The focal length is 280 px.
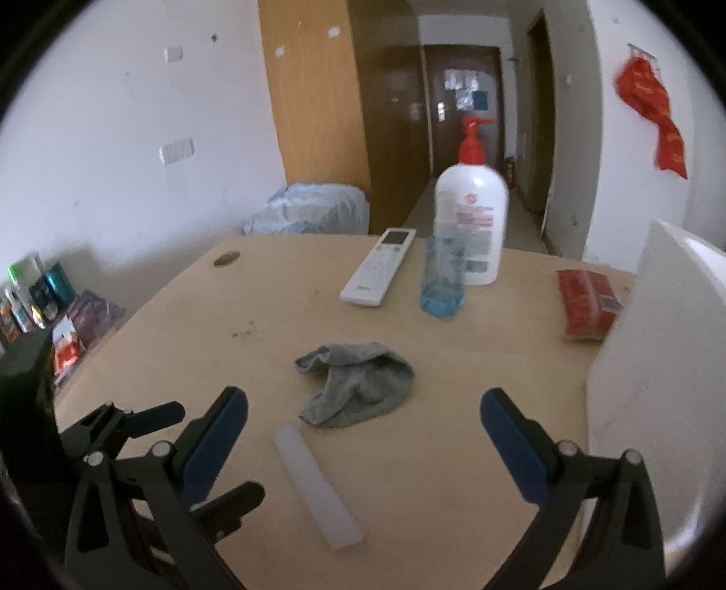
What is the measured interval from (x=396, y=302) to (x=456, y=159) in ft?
12.26

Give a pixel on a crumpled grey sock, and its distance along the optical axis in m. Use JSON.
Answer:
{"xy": [359, 384], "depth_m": 0.203}

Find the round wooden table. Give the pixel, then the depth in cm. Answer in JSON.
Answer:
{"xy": [431, 477], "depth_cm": 16.2}

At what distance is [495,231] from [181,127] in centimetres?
132.4

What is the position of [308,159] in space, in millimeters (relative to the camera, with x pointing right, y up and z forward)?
(-335, 901, 1490)

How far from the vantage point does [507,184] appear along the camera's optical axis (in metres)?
2.99

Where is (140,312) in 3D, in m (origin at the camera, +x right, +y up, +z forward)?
(-0.401, -0.006, 0.380)

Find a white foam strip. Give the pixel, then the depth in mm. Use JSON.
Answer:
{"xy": [318, 486], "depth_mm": 164}

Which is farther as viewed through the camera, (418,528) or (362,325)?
(362,325)

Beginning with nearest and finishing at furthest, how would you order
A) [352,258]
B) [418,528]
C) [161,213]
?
[418,528] < [352,258] < [161,213]

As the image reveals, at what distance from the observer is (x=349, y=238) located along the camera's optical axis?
1.537 feet

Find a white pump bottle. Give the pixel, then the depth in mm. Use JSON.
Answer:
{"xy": [472, 218], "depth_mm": 265}

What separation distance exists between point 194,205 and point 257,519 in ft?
4.30

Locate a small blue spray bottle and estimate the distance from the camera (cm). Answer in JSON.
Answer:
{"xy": [443, 277], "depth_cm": 26.1}

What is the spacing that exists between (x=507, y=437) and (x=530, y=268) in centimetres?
33.3

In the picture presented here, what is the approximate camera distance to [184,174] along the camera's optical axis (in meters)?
0.95

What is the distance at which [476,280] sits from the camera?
31.2cm

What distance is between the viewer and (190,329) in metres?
0.33

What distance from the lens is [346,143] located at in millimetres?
1354

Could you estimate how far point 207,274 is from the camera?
0.45 meters

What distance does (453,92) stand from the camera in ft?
8.62

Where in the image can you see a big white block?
(658,363)

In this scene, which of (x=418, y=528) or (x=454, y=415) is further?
(x=454, y=415)
